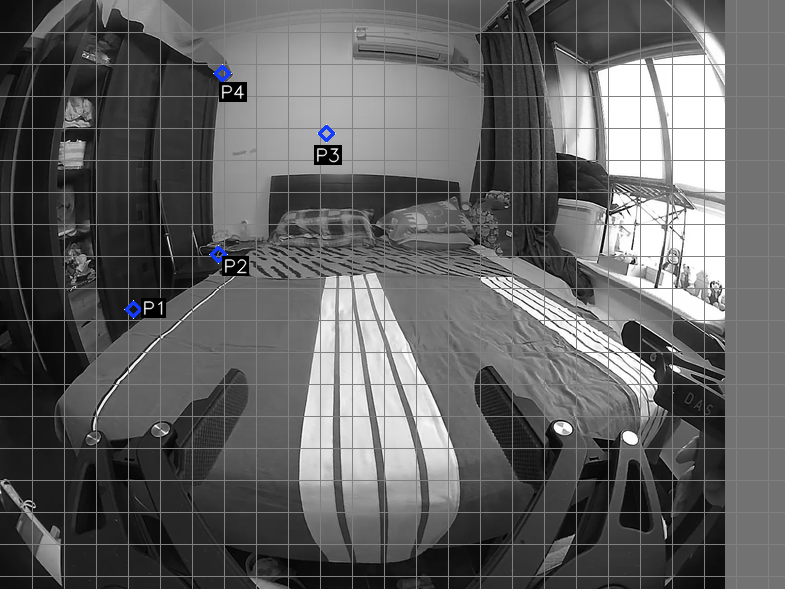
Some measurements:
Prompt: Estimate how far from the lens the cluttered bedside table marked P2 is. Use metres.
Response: 1.73 meters.

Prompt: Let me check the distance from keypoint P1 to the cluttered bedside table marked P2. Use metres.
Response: 0.72 meters.

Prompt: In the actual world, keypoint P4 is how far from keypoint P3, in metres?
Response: 1.16 meters.

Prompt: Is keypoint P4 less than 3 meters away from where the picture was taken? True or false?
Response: True.

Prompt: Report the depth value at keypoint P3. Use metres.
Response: 1.92 meters.

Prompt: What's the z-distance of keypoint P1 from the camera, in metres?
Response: 1.19 meters.

